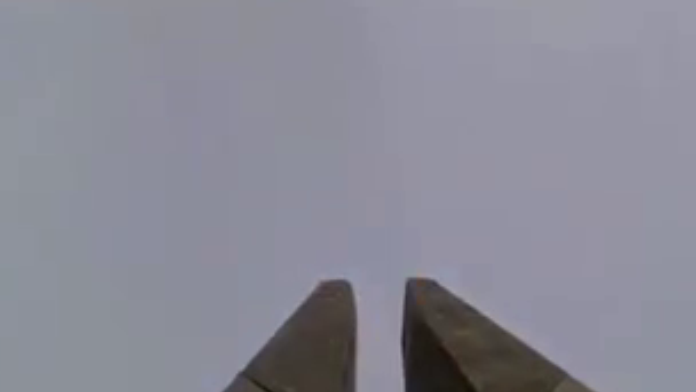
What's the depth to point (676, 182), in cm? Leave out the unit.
37.4
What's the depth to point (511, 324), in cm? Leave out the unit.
32.2
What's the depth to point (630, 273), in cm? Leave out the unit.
34.1
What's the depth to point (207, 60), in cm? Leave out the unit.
38.9
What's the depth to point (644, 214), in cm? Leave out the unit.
36.0
